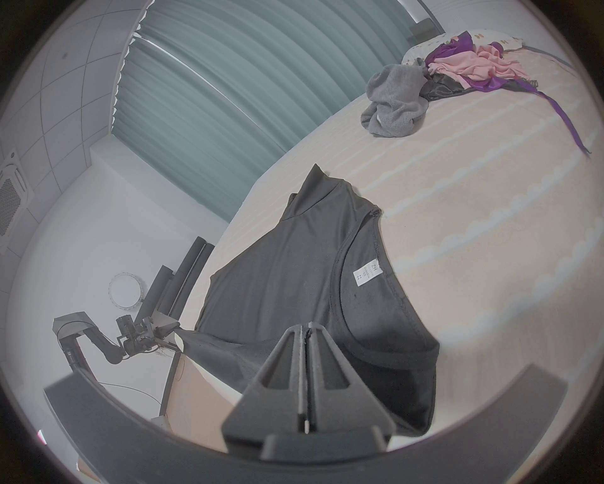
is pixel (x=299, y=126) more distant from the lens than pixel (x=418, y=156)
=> yes
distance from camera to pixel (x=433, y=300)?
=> approximately 10.6 centimetres
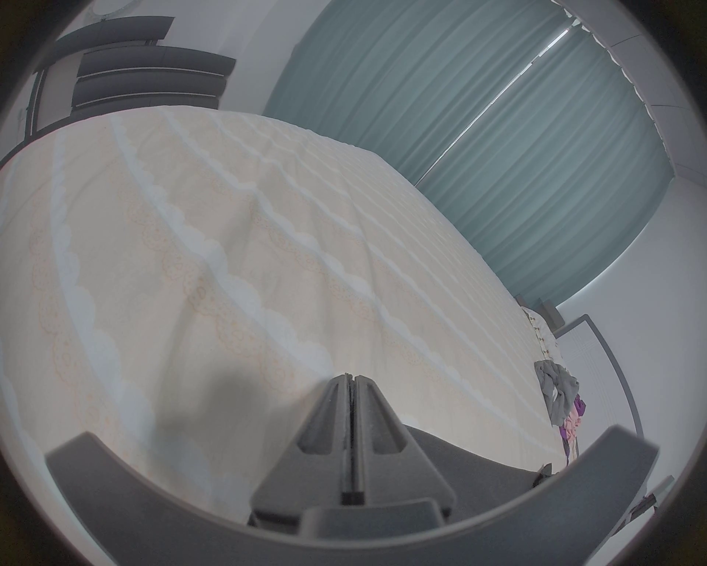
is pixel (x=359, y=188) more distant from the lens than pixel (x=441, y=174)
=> no
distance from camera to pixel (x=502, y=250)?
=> approximately 126.4 centimetres
